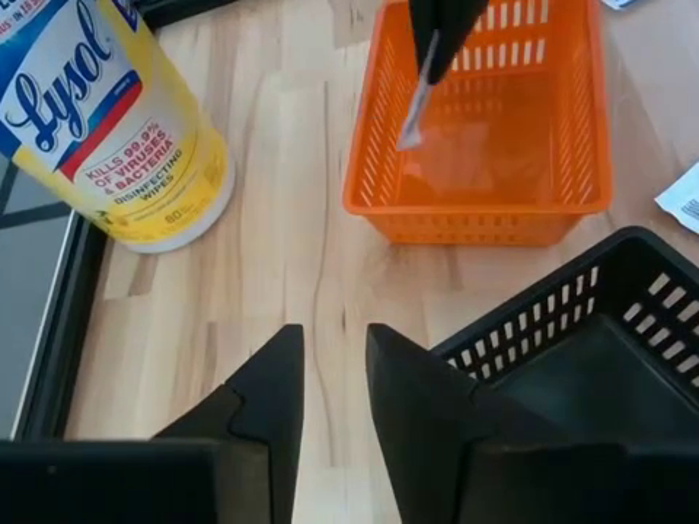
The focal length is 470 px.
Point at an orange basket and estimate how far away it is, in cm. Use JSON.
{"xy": [488, 124], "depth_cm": 29.0}
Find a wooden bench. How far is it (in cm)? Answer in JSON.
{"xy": [278, 189], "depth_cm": 32.8}
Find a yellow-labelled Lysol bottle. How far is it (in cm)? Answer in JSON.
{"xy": [64, 118], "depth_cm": 22.7}
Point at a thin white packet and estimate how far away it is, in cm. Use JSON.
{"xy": [417, 108], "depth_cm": 24.9}
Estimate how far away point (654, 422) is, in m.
0.197
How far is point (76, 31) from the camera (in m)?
0.208
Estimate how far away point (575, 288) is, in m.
0.193
